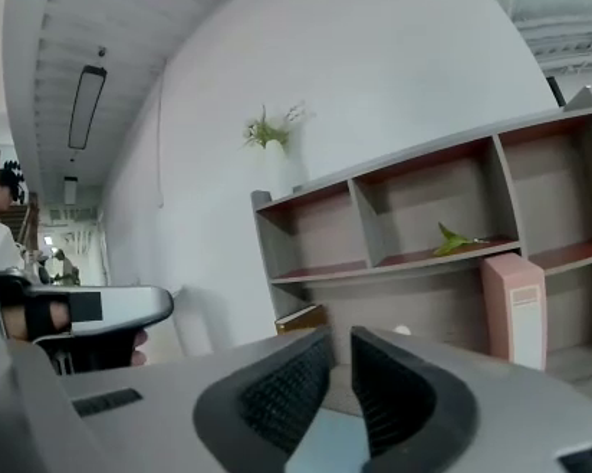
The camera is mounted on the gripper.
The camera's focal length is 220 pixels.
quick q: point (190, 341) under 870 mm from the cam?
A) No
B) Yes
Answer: A
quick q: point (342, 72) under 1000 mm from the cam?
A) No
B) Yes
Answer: B
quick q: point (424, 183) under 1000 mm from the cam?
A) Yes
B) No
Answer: A
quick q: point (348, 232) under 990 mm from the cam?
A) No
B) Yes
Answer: B
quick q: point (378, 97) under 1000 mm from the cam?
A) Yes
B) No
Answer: A
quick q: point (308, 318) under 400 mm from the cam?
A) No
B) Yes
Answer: A
